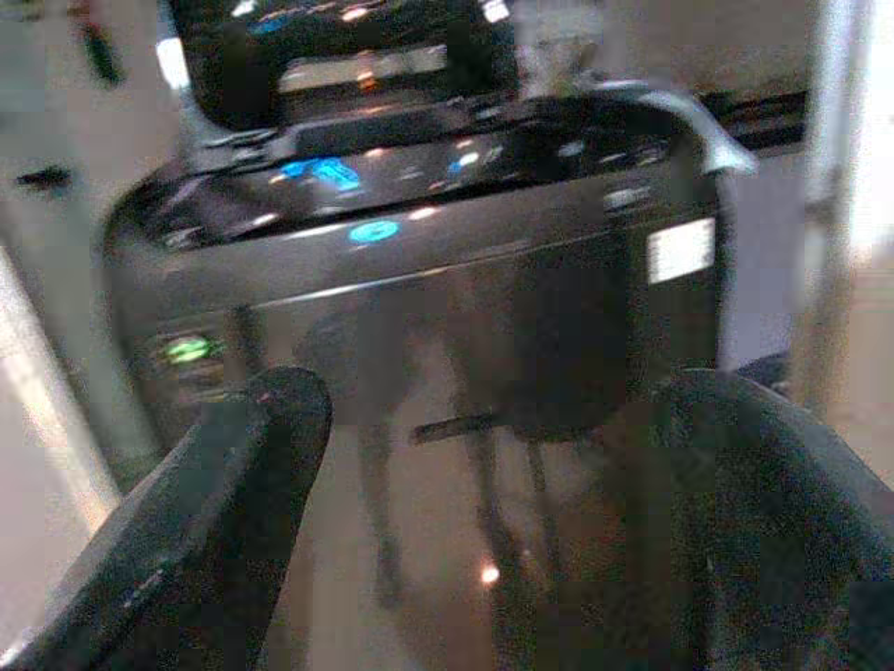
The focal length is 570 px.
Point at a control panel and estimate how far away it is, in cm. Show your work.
Position in the image: (193, 355)
Endpoints: (143, 389), (247, 366)
Apparent span = sqrt((247 - 143)^2 + (389 - 366)^2) = 107 px
True span: about 8.9 cm
Distance from the camera = focal length * true span / apparent span = 570 * 8.9 / 107 = 47.4 cm
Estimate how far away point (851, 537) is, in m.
0.059
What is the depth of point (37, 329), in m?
0.413
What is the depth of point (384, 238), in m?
0.466
